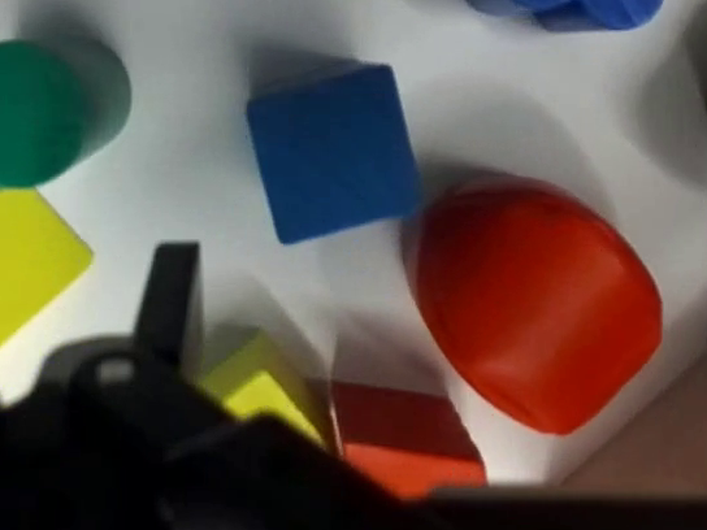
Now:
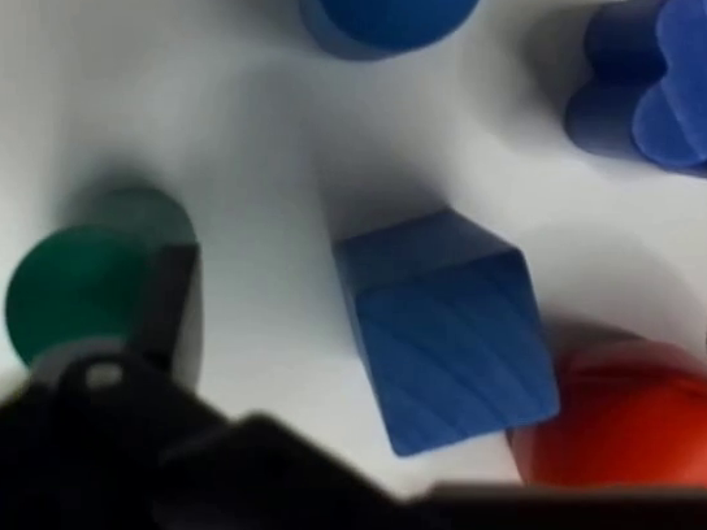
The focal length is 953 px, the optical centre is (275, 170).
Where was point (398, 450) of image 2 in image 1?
[283, 239]
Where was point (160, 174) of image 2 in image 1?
[93, 18]
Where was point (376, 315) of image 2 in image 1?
[263, 121]
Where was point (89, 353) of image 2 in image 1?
on the gripper
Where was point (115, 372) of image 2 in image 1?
on the gripper
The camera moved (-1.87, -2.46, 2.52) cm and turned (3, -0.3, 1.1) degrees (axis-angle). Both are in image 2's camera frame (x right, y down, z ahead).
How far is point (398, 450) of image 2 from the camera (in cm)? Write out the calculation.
Match in image 1: (283, 239)
Lens distortion: small
Without the rotation = (283, 239) rotated by (-3, 0.3, -1.1) degrees = (290, 289)
Disparity in y = 289 − 450 = -161 px
Pixels from centre = 289 − 170 = 119 px
Depth = (focal length × move down − pixels from centre × move ahead) / disparity = (953 × (-2.46) − 119 × 2.52) / (-161) = (-2344.38 − 299.88) / (-161) = -2644.26 / (-161) = 16.4 cm
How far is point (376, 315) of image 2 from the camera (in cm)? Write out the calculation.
Match in image 1: (263, 121)
Lens distortion: small
Without the rotation = (263, 121) rotated by (-3, 0.3, -1.1) degrees = (268, 171)
Disparity in y = 171 − 315 = -144 px
Pixels from centre = 171 − 170 = 1 px
Depth = (focal length × move down − pixels from centre × move ahead) / disparity = (953 × (-2.46) − 1 × 2.52) / (-144) = (-2344.38 − 2.52) / (-144) = -2346.9 / (-144) = 16.3 cm
